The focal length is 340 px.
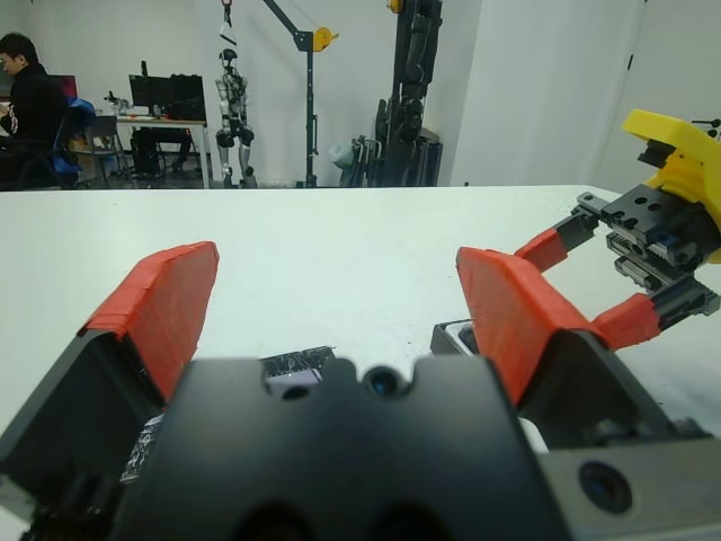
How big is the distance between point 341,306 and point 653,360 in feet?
0.791

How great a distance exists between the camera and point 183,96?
10.069 ft

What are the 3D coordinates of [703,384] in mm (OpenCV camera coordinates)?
(253, 70, 226)

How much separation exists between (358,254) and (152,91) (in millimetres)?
3560

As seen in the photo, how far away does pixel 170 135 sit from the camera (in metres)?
3.253

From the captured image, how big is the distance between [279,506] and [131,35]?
4.151 meters

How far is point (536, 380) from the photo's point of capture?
8.1 centimetres

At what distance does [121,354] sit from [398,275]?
306mm

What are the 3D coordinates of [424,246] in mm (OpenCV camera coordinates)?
(111, -49, 442)

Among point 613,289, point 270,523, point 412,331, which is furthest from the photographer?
point 613,289

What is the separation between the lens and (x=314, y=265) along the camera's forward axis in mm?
371

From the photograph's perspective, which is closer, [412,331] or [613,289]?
[412,331]

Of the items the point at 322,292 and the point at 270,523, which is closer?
the point at 270,523

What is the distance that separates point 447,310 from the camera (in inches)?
11.94

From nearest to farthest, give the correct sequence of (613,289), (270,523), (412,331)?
(270,523) → (412,331) → (613,289)

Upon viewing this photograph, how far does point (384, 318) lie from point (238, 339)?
11.9 cm

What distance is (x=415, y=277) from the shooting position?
0.358 m

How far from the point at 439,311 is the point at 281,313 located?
139 mm

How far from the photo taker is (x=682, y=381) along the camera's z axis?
0.229 m

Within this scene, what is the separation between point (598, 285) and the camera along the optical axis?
1.179 feet

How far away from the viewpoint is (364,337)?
0.848ft

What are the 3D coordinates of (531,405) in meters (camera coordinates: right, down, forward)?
(0.048, 0.030, 0.084)
